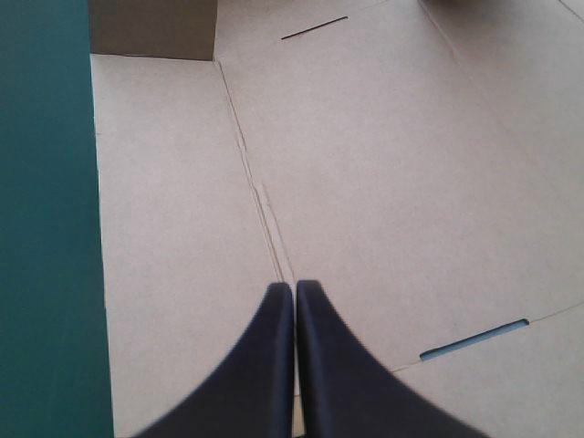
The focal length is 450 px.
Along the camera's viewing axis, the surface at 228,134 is 36.0 centimeters out.
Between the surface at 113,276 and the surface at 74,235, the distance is 5.3 centimeters.
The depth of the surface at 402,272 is 27.2 centimeters.
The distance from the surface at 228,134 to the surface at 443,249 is 18.5 centimeters.
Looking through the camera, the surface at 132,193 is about 34.5 centimeters away.
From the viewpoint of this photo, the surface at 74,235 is 33.5 centimeters away.
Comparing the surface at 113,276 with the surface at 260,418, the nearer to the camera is the surface at 260,418.
